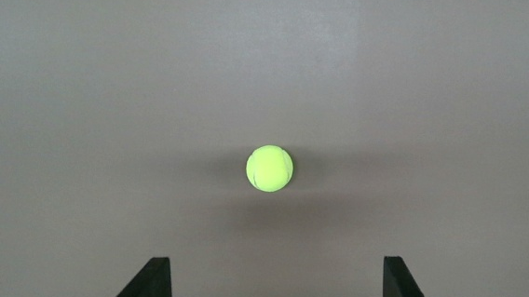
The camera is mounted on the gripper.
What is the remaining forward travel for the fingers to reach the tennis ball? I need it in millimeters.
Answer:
309 mm
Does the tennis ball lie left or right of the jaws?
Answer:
left
